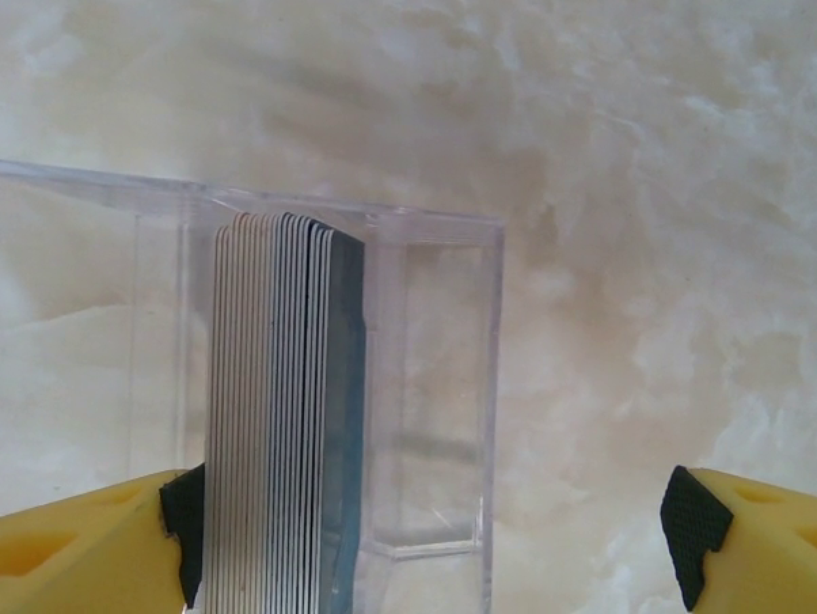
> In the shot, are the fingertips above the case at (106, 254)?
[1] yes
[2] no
[2] no
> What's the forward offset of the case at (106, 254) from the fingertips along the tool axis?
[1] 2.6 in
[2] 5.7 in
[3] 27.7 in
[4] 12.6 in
[1] 2.6 in
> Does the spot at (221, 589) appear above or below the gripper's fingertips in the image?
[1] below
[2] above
[1] below
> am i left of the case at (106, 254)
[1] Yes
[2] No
[2] No
